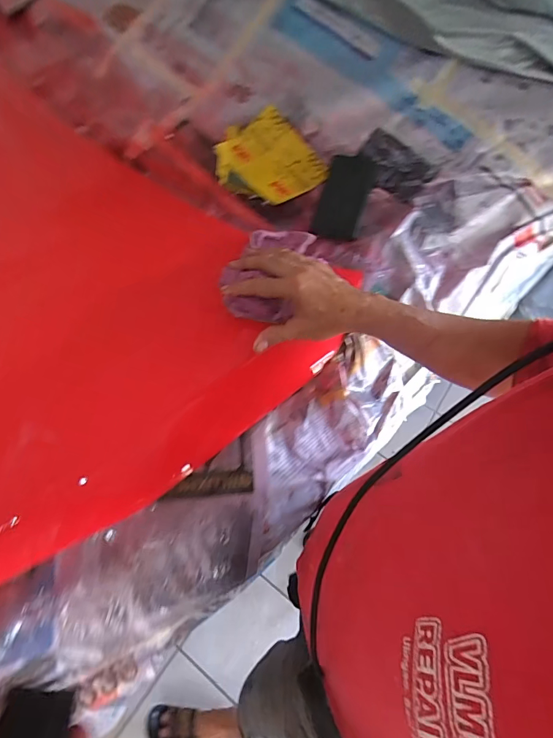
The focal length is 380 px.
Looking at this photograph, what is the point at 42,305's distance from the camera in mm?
545

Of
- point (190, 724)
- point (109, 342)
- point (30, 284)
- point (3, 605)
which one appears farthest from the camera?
point (190, 724)

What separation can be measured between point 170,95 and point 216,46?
0.10 meters

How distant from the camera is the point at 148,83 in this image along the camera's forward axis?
59.9cm

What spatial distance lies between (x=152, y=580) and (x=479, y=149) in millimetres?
705

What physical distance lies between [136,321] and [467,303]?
51.1 centimetres

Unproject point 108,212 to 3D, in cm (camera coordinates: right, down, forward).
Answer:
(-24.4, -22.6, 54.1)

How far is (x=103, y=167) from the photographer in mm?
554

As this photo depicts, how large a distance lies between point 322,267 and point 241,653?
3.925 ft

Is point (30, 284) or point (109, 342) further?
point (109, 342)

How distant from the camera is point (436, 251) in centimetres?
57.6

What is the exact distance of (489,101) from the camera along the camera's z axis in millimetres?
531

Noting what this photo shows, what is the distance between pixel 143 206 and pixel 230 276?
0.20 metres

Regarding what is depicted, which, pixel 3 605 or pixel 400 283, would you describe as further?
pixel 400 283

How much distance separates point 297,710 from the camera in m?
0.50

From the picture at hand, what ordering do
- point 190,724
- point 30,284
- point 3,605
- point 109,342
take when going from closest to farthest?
point 3,605, point 30,284, point 109,342, point 190,724

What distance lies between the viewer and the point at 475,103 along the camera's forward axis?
0.53m

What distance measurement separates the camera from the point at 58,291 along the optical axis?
539 millimetres

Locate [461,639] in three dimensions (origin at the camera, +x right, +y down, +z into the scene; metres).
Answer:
(0.093, 0.137, 0.199)

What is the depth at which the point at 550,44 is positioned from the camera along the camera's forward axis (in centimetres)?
48.5

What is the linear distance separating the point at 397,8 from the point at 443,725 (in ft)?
2.33

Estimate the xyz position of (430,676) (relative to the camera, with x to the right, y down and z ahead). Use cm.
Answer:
(8.1, 16.2, 20.7)

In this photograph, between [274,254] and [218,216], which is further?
[218,216]
